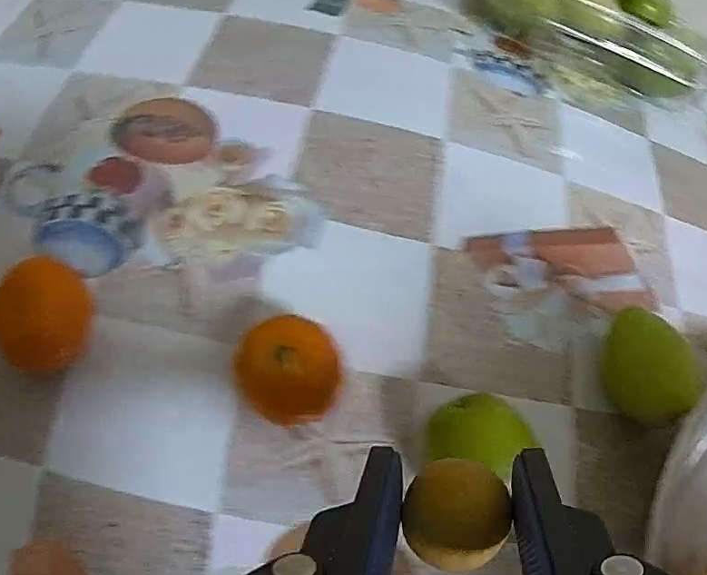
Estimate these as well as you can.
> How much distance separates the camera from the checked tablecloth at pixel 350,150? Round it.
Approx. 25 centimeters
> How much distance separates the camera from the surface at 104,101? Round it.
Approx. 24 centimeters
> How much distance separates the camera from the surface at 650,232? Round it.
Approx. 27 centimeters
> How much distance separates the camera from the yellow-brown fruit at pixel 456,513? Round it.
Approx. 11 centimeters
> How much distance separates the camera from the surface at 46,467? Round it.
Approx. 17 centimeters
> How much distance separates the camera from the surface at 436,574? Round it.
Approx. 17 centimeters
